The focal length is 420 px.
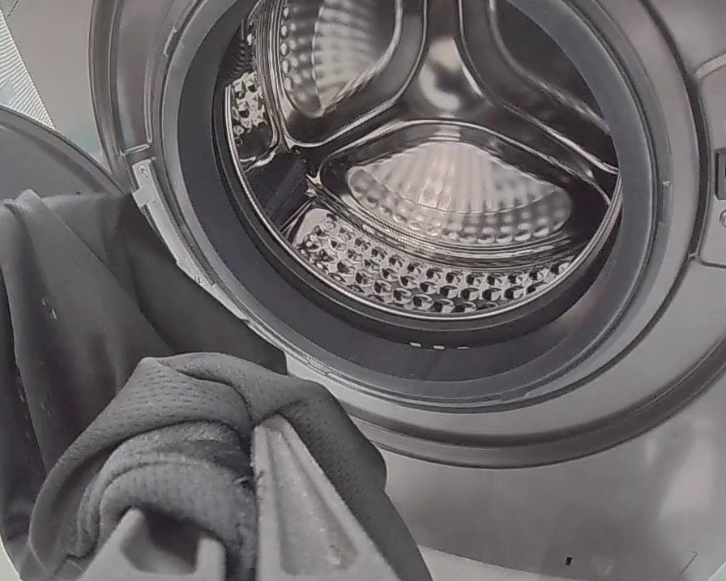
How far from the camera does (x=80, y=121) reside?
29.3 centimetres

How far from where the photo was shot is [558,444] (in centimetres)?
30.2

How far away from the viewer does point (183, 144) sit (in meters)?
0.28

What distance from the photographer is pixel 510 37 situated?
0.39 meters

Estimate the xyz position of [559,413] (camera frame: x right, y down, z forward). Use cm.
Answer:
(13.2, 8.4, 28.6)

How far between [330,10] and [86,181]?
360 mm

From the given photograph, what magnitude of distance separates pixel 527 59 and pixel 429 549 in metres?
0.56

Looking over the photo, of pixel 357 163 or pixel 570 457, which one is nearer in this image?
pixel 570 457

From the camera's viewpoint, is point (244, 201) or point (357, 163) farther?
point (357, 163)

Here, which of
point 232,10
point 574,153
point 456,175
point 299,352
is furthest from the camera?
point 456,175

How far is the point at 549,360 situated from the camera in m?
0.26

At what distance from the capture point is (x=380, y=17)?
0.42 metres

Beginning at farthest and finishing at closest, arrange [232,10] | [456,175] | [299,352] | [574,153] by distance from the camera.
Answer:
[456,175] > [574,153] > [299,352] > [232,10]

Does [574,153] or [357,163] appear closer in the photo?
[574,153]

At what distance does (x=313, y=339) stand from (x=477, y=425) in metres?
0.14

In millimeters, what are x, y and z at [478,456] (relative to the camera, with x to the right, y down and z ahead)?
(95, 132, 346)

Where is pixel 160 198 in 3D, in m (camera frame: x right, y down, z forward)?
(-0.167, -0.074, 0.317)

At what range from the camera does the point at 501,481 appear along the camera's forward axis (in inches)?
14.04

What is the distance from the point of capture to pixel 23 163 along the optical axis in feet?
0.78

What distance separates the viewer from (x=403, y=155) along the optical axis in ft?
1.75

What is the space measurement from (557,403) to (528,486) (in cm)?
10.7

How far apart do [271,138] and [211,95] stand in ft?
0.97

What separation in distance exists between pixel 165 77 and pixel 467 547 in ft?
1.81
